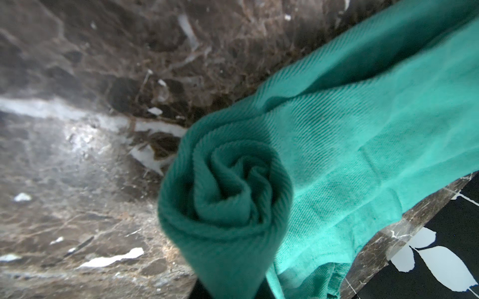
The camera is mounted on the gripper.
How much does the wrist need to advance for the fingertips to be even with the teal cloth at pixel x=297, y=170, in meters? 0.017
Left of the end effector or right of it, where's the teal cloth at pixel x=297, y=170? right
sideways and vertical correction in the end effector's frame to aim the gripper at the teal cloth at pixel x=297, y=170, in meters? right by 0.034; up by 0.033
